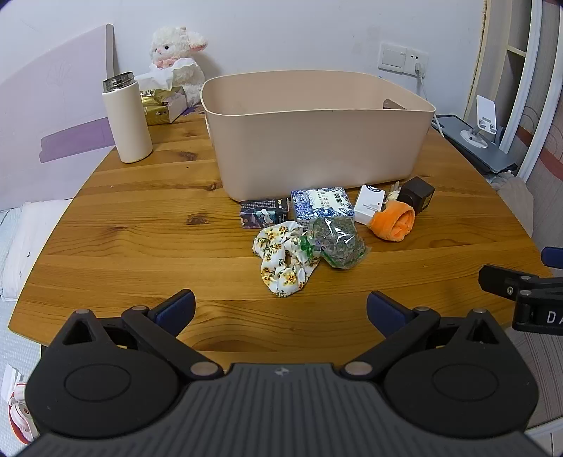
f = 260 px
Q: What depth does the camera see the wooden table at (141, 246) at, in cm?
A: That's 26.3 cm.
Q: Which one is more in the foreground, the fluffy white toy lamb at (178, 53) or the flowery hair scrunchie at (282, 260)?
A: The flowery hair scrunchie sits closer.
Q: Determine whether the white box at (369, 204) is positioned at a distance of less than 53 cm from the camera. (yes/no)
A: Yes.
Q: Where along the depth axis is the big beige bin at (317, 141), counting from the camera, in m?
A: The camera is 0.256 m from the big beige bin at (317, 141).
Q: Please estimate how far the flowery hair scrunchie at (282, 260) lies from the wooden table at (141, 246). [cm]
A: That's roughly 16.3 cm.
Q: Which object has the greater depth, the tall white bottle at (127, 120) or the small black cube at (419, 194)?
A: The tall white bottle is more distant.
